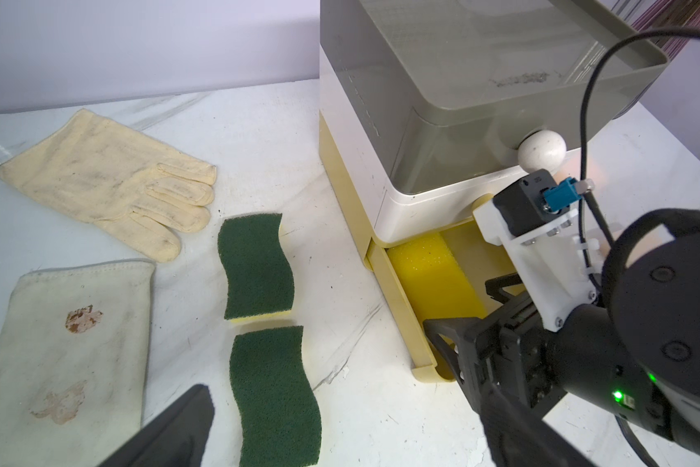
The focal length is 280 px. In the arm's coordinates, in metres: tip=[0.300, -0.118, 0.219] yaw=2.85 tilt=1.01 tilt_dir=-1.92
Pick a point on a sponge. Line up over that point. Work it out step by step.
Sponge: pixel (427, 274)
Spot straight below the gripper: (330, 411)
Offset right in the picture: about 0.104 m
Offset up in the picture: about 0.125 m
Picture right, in the arm's axes = (cos(yaw), sin(yaw)) = (cos(2.85), sin(2.85)) = (-0.958, 0.287)
Picture up, in the arm's axes = (-sin(yaw), cos(yaw)) = (-0.287, -0.958)
Move = offset right * picture right + offset up * picture up = 0.104 * (-0.958, 0.287) + 0.125 * (-0.287, -0.958) = (-0.136, -0.090) m
New position = tip + move = (0.300, -0.118) + (-0.136, -0.090) = (0.164, -0.208) m
Distance to move = sqrt((-0.136)^2 + (-0.090)^2) = 0.163 m
Lined up to begin with (within 0.02 m)? 0.163 >= 0.02, so no
